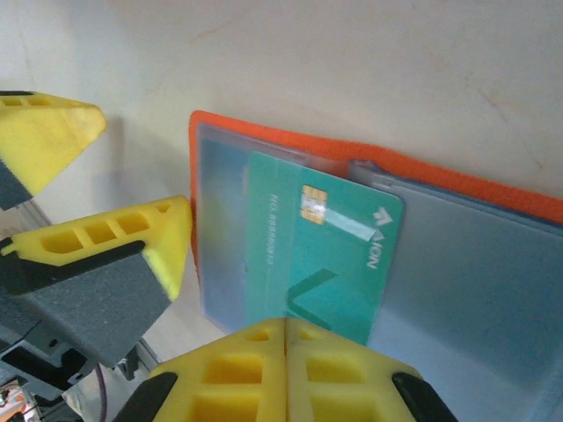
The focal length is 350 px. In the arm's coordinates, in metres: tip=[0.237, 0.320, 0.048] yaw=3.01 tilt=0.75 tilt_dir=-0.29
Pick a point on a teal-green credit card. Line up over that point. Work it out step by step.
Teal-green credit card: at (326, 257)
Spot straight below the gripper: (344, 290)
Offset right in the image ≈ -0.008 m
Offset up in the image ≈ 0.010 m
Image right, in the arm's axes = (cos(yaw), sin(yaw)) = (cos(3.01), sin(3.01)) = (-0.991, 0.131)
Image up, in the arm's axes = (-sin(yaw), cos(yaw)) = (-0.131, -0.991)
Move = offset right · image right + offset up · image up = -0.008 · (-0.991, 0.131) + 0.010 · (-0.131, -0.991) = (0.007, -0.011) m
Goal = tip + move = (0.237, 0.320) + (0.007, -0.011) = (0.244, 0.309) m
Distance to move = √(0.007² + (-0.011)²) = 0.013 m
Lined up already (within 0.02 m)? 0.013 < 0.02, so yes
